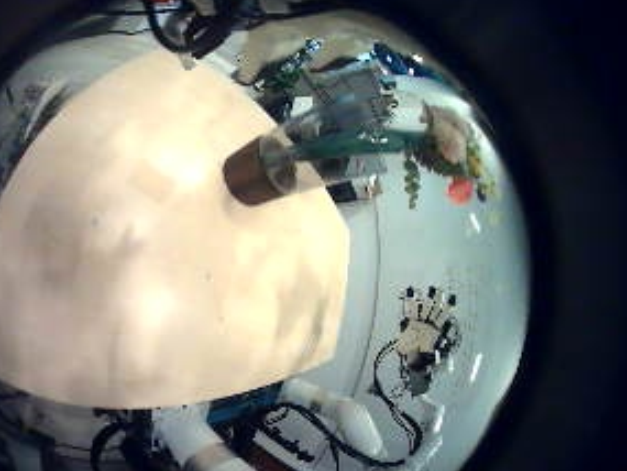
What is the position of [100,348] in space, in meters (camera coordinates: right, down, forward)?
(-0.223, 0.120, 0.042)

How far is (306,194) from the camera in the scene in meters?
0.579

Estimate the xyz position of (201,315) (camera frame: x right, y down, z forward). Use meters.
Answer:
(-0.161, 0.120, 0.186)

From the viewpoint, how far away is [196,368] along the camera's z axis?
0.511 ft

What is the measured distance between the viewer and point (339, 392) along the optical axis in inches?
39.11

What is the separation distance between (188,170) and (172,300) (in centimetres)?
20.4

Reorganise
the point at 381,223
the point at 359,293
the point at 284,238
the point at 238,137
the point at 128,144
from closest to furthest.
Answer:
the point at 128,144
the point at 238,137
the point at 284,238
the point at 359,293
the point at 381,223

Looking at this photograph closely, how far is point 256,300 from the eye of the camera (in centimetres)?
30.3

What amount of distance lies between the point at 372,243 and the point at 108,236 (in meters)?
1.631

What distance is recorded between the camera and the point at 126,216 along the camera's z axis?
0.367 feet

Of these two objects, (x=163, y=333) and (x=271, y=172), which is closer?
(x=163, y=333)

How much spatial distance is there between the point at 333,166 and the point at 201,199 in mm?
199

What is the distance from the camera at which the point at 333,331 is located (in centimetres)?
78.3

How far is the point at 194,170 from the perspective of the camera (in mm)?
215

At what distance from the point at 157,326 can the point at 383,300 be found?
142.9 centimetres

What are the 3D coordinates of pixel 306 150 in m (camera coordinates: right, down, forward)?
(-0.001, -0.110, 0.217)

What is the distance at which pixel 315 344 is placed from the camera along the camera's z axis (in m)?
0.582

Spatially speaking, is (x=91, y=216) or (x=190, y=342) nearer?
(x=91, y=216)

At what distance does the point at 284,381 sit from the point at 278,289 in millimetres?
386

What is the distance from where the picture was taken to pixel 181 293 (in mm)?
163

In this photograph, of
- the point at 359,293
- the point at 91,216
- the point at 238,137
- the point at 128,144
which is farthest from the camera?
the point at 359,293

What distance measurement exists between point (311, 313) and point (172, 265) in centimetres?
48.1

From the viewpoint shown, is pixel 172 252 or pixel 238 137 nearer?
pixel 172 252
